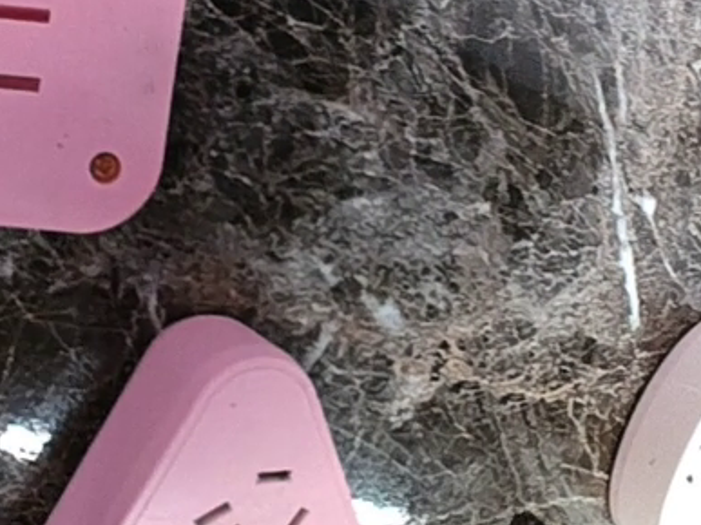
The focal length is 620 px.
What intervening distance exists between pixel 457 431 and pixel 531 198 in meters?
0.069

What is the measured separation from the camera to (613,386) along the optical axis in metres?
0.201

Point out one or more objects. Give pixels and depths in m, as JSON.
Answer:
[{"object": "pink triangular socket", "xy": [218, 518], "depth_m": 0.110}]

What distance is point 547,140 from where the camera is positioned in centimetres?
16.4

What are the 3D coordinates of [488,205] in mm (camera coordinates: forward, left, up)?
(160, -36, 15)

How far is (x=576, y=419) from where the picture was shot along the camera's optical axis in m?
0.196

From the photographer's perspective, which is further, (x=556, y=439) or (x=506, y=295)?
(x=556, y=439)

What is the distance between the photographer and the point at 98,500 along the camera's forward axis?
106mm

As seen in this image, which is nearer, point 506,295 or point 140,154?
point 140,154

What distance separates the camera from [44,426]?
0.411 ft

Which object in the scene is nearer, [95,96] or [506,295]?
[95,96]

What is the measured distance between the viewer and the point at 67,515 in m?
0.111

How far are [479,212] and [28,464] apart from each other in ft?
0.418

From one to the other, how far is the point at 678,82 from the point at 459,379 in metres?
0.122

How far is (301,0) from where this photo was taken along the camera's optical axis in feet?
0.418

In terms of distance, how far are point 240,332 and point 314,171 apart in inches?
1.59

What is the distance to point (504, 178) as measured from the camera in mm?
160

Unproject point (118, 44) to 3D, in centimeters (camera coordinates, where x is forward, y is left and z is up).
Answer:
(10.0, 4.0, 3.9)
